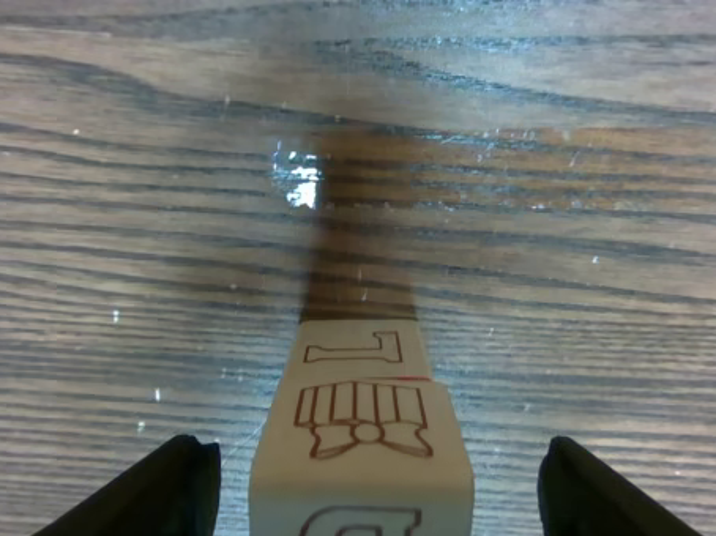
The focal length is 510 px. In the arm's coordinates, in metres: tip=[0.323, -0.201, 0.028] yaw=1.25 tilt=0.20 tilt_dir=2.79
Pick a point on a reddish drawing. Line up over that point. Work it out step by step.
Reddish drawing: pixel (354, 412)
Spot straight below the gripper: (355, 465)
Gap right in the picture ≈ -0.001 m
Gap up in the picture ≈ 0.015 m
Picture right, in the arm's axes = (cos(yaw), sin(yaw)) = (cos(1.25), sin(1.25)) = (0.315, 0.949)
Picture up, in the arm's axes = (-sin(yaw), cos(yaw)) = (-0.949, 0.315)
Move = gap right × picture right + gap up × picture up = -0.001 × (0.315, 0.949) + 0.015 × (-0.949, 0.315) = (-0.015, 0.004) m
Target = tip + move = (0.323, -0.201) + (-0.015, 0.004) = (0.308, -0.197) m
Length of the move = √((-0.015)² + 0.004²) = 0.016 m
Lined up before moving (within 0.02 m)? 0.016 < 0.02, so yes
